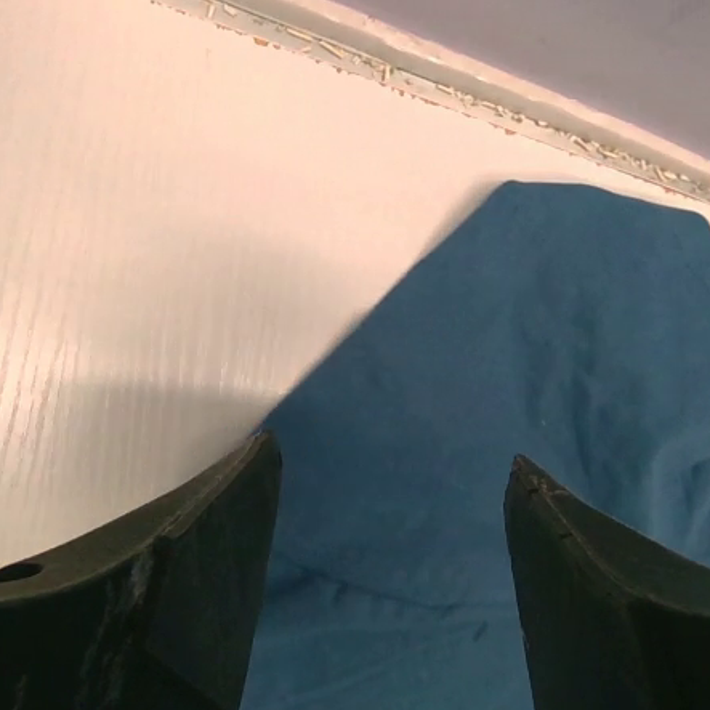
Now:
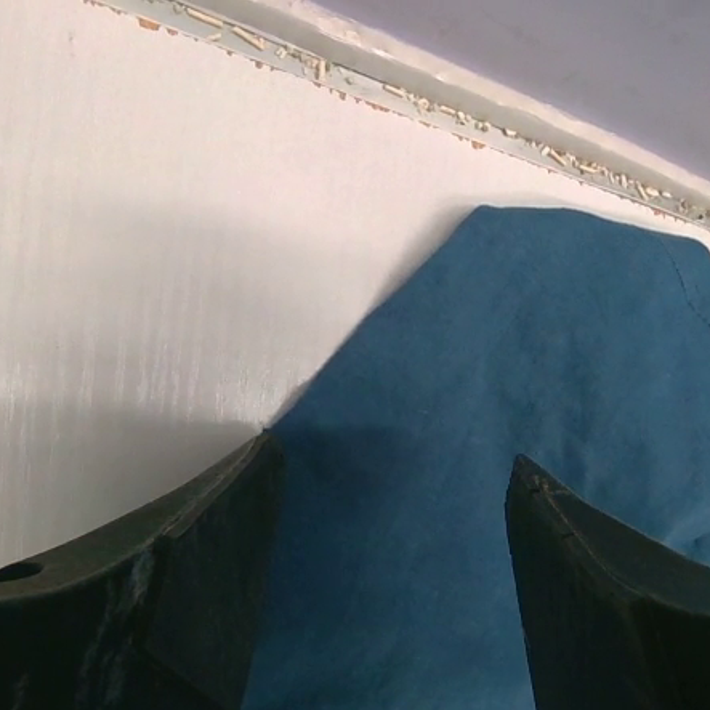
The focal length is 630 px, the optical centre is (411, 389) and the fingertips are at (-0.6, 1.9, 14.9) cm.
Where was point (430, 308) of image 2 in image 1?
[464, 260]
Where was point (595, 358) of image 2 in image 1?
[600, 307]
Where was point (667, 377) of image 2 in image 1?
[663, 325]
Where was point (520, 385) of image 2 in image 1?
[537, 326]
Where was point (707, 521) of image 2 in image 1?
[696, 448]
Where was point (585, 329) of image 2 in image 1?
[593, 282]
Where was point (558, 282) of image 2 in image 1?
[571, 244]
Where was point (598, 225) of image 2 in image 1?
[607, 197]
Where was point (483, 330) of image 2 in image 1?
[507, 280]
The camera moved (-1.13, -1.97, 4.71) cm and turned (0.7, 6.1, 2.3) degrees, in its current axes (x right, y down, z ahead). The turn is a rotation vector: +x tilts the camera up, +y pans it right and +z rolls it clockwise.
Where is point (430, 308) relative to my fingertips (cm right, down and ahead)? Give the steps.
Same point in image 1: (464, 260)
Lens distortion: small
Without the rotation = (464, 260) rotated by (-0.7, -6.1, -2.3) degrees = (392, 268)
Shift in y = 268 − 308 = -40 px
Pixels from centre = 268 − 389 = -121 px
Depth = (focal length × move down − pixels from centre × move ahead) / shift = (630 × (-1.97) − (-121) × 4.71) / (-40) = (-1241.1 − (-569.91)) / (-40) = -671.19 / (-40) = 16.8 cm
Right of the camera = (x − centre x) × depth / focal length = (430 − 411) × 16.8 / 630 = 0.5 cm
Down from the camera = (y − centre y) × depth / focal length = (308 − 389) × 16.8 / 630 = -2.2 cm
From the fingertips = (right, down, depth) − fingertips = (0.5, -2.2, 16.8) − (-0.6, 1.9, 14.9) = (1.1, -4.1, 1.9) cm
Would closing now pinch that exact spot? no
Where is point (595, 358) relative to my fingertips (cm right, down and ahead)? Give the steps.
Same point in image 1: (600, 307)
Lens distortion: small
Without the rotation = (600, 307) rotated by (-0.7, -6.1, -2.3) degrees = (526, 311)
Shift in x = 526 − 595 = -69 px
Pixels from centre = 526 − 411 = 115 px
Depth = (focal length × move right − pixels from centre × move ahead) / shift = (630 × (-1.13) − 115 × 4.71) / (-69) = (-711.9 − 541.65) / (-69) = -1253.55 / (-69) = 18.2 cm
Right of the camera = (x − centre x) × depth / focal length = (595 − 411) × 18.2 / 630 = 5.3 cm
Down from the camera = (y − centre y) × depth / focal length = (358 − 389) × 18.2 / 630 = -0.9 cm
From the fingertips = (right, down, depth) − fingertips = (5.3, -0.9, 18.2) − (-0.6, 1.9, 14.9) = (5.9, -2.8, 3.3) cm
Would closing now pinch that exact spot? no
